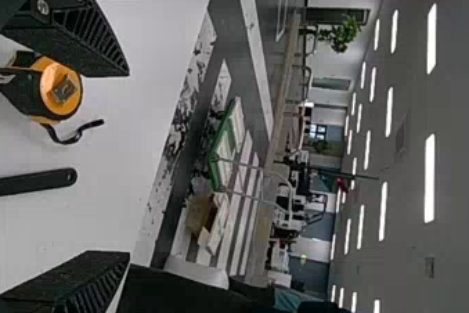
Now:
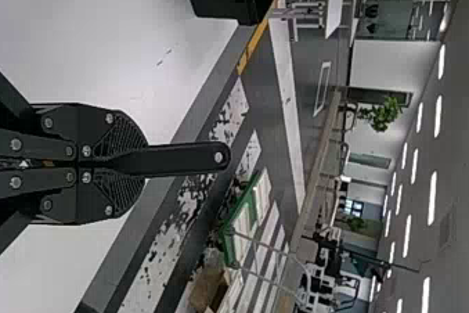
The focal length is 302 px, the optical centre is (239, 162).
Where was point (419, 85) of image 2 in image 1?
[376, 0]
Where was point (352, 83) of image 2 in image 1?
[310, 3]
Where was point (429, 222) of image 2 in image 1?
[386, 134]
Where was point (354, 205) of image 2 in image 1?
[318, 129]
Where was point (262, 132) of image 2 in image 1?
[230, 61]
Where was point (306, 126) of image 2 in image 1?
[269, 53]
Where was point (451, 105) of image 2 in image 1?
[407, 18]
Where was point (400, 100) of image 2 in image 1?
[358, 18]
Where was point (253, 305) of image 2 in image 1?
[238, 226]
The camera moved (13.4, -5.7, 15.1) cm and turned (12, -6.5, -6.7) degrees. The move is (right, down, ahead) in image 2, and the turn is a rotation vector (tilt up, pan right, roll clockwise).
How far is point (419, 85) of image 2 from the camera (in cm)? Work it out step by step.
Match in image 1: (376, 0)
Lens distortion: small
Corrected for the turn = (376, 0) rotated by (-12, 6.5, 6.7) degrees = (421, 85)
Parallax in x = 421 - 419 = 2 px, too small to triangulate
Depth ~ 961.7 cm
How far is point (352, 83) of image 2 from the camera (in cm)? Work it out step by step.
Match in image 1: (310, 3)
Lens distortion: small
Corrected for the turn = (310, 3) rotated by (-12, 6.5, 6.7) degrees = (354, 83)
Parallax in x = 354 - 352 = 2 px, too small to triangulate
Depth ~ 1056.3 cm
